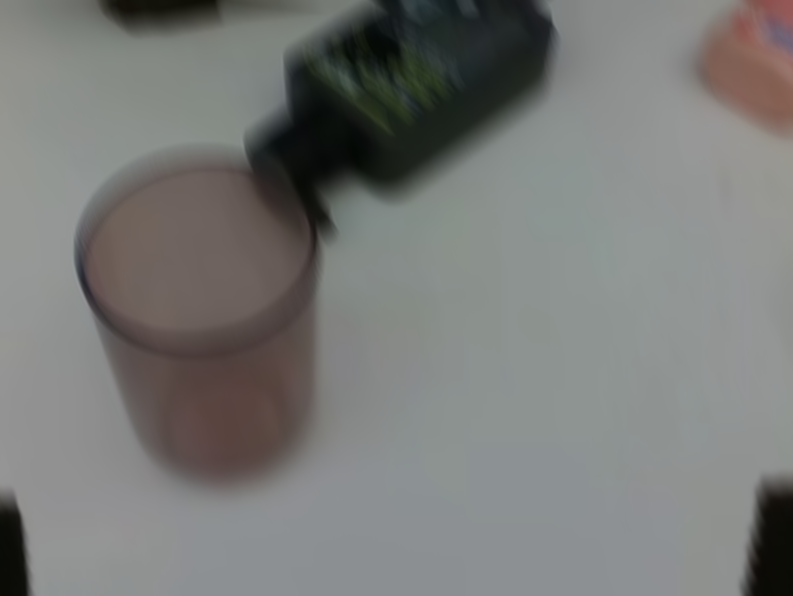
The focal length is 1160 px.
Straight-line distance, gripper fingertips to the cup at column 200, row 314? 273 millimetres
